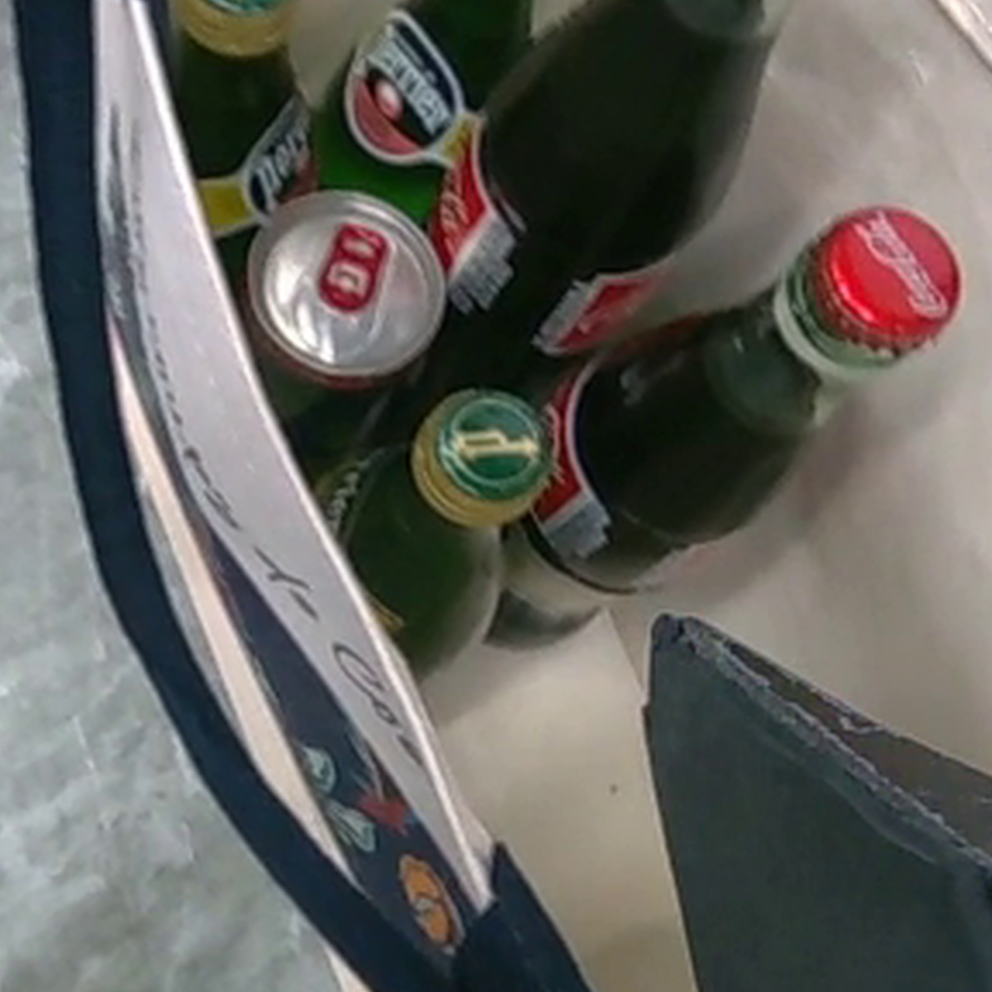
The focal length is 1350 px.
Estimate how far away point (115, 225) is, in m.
0.234
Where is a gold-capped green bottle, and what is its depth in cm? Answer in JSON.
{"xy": [408, 94], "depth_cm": 38.0}
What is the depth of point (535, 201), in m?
0.311
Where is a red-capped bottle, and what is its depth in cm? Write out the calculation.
Location: (676, 428)
Opposite edges: (651, 331), (760, 507)
Apparent size = √((760 − 651)² + (507 − 331)²) = 207 px
Real size ≈ 4.7 cm
Distance = focal length × real size ÷ apparent size = 1350 × 4.7 ÷ 207 = 30.7 cm
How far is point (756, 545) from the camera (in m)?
0.403
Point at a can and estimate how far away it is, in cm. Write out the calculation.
Location: (346, 297)
Opposite edges: (248, 266), (399, 374)
Apparent size = √((399 − 248)² + (374 − 266)²) = 186 px
Real size ≈ 4.8 cm
Distance = focal length × real size ÷ apparent size = 1350 × 4.8 ÷ 186 = 34.8 cm
